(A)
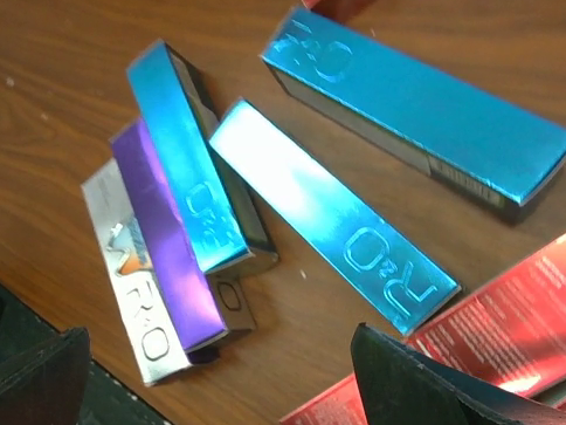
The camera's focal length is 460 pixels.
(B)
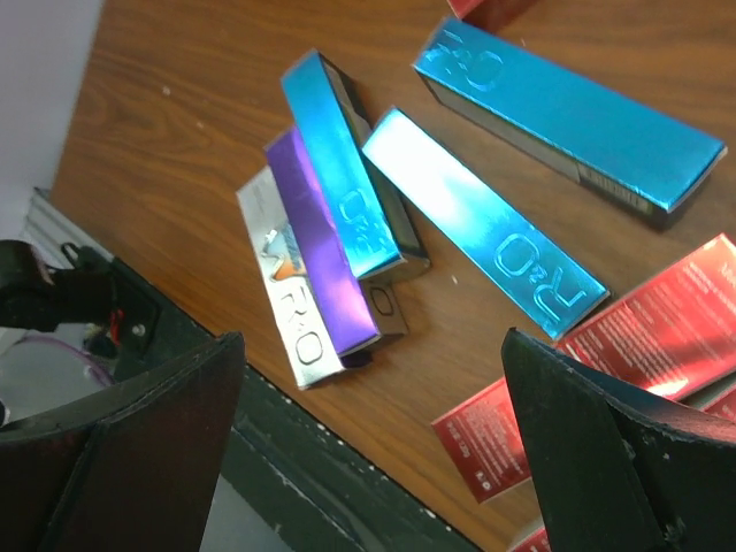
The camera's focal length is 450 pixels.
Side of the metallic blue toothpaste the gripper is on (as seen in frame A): left
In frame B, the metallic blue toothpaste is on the right.
